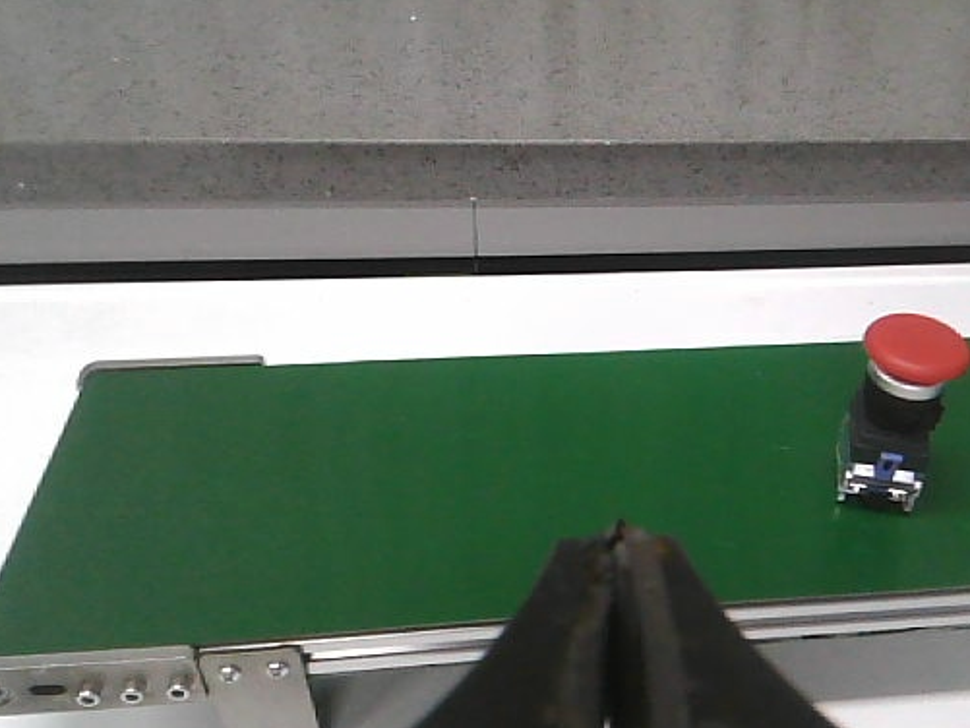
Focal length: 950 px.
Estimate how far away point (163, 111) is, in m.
0.550
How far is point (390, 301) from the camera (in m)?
0.586
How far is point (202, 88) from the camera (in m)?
0.576
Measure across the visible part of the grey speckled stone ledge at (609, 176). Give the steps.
Real size ~ 3.5 cm
Opposite edges: (609, 143), (610, 199)
Size in the image = sqrt((610 - 609)**2 + (199 - 143)**2) = 56 px
